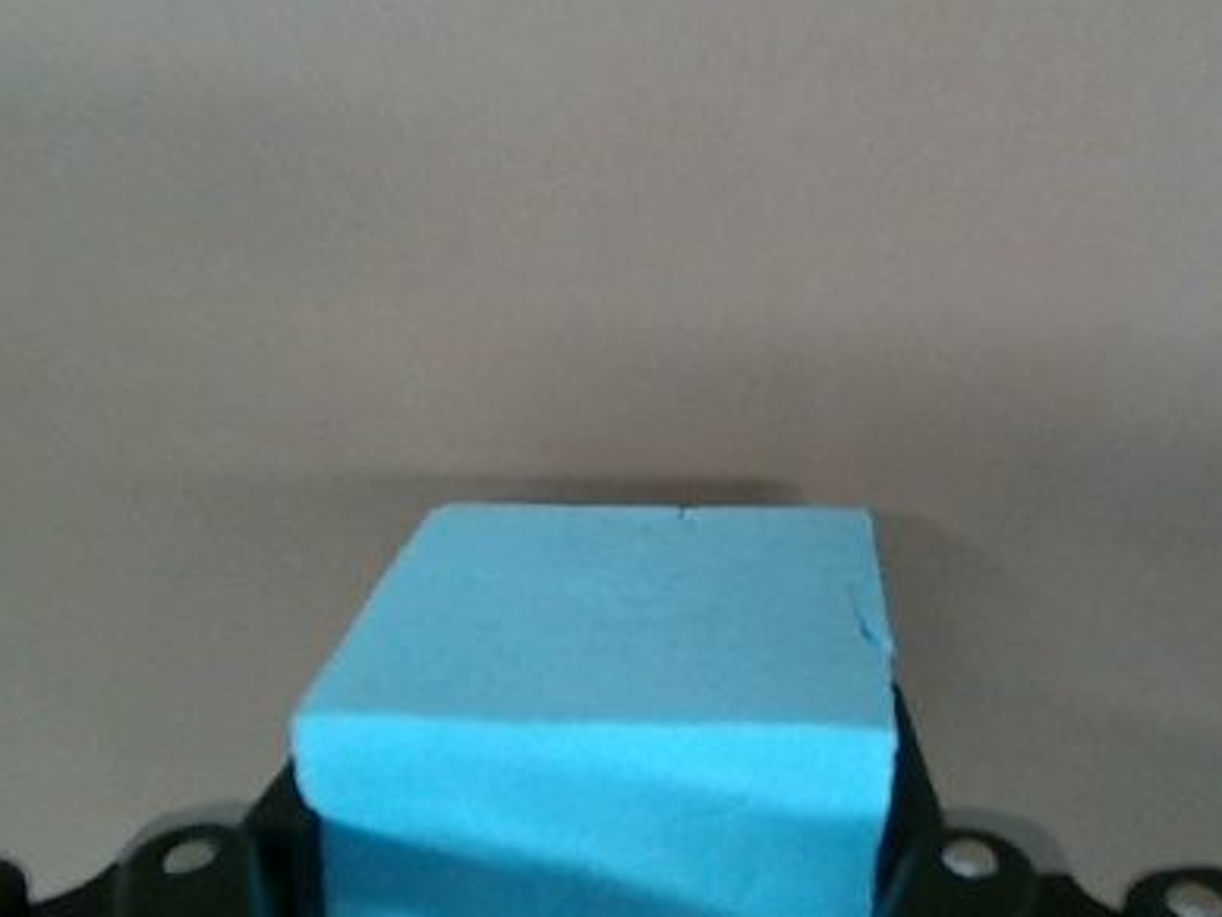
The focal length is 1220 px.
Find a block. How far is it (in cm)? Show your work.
Position in the image: (599, 735)
Edges: (300, 776), (889, 776)
Apparent span = 889 - 300 = 589 px
Physical span ~ 5.9 cm
Depth = focal length * physical span / apparent span = 1220 * 5.9 / 589 = 12.2 cm
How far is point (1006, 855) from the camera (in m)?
0.11
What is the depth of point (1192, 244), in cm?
17.9
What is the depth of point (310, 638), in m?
0.20
